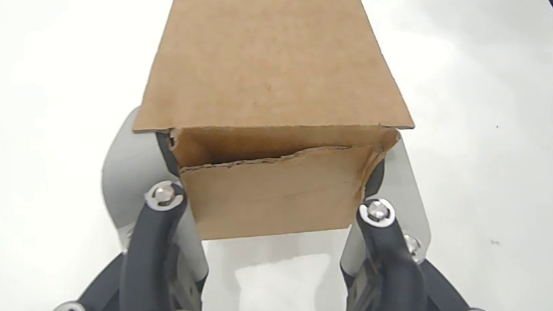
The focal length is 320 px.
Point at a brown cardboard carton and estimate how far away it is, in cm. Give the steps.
Position in the image: (280, 104)
Opposite edges: (137, 115), (409, 115)
Size in the image = 409 - 137 = 272 px
Real size ≈ 8.3 cm
Distance = focal length · real size / size in the image = 320 · 8.3 / 272 = 9.8 cm
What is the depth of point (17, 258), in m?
0.198
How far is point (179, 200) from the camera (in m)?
0.082
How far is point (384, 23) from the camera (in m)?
0.308
